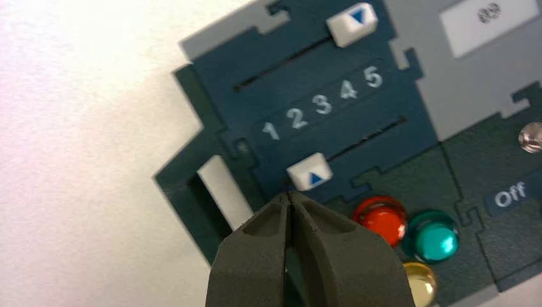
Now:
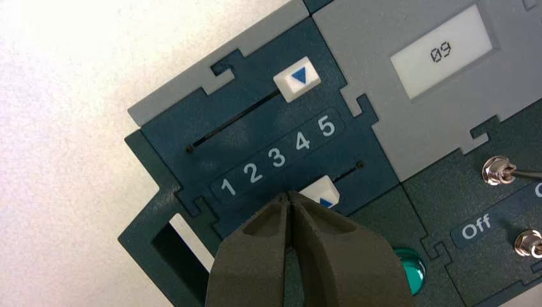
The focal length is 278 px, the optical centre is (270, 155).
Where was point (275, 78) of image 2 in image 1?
[329, 22]
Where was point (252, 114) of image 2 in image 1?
[302, 57]
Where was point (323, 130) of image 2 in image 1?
[369, 80]
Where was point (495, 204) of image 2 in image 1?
[531, 172]
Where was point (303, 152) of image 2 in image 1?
[349, 101]
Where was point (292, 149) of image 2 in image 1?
[338, 97]
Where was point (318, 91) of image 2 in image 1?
[368, 40]
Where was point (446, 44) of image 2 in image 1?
[494, 5]
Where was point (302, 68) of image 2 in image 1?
[359, 8]
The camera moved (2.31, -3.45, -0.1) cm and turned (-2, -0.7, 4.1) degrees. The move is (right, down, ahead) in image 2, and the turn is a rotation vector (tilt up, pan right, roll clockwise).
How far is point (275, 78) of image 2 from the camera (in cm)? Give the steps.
In image 1: (329, 22)
Lens distortion: small
Without the rotation = (329, 22) rotated by (2, 0.7, -4.1) degrees = (323, 5)
Parallax in y = 5 - 78 = -73 px
Pixels from centre = 5 - 155 = -150 px
Depth = (focal length * move down - pixels from centre * move ahead) / parallax = (278 * (-3.45) - (-150) * (-0.1)) / (-73) = (-959.1 - 15) / (-73) = -974.1 / (-73) = 13.3 cm
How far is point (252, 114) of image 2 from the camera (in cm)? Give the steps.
In image 1: (302, 57)
Lens distortion: small
Without the rotation = (302, 57) rotated by (2, 0.7, -4.1) degrees = (298, 44)
Parallax in y = 44 - 114 = -70 px
Pixels from centre = 44 - 155 = -111 px
Depth = (focal length * move down - pixels from centre * move ahead) / parallax = (278 * (-3.45) - (-111) * (-0.1)) / (-70) = (-959.1 - 11.1) / (-70) = -970.2 / (-70) = 13.9 cm
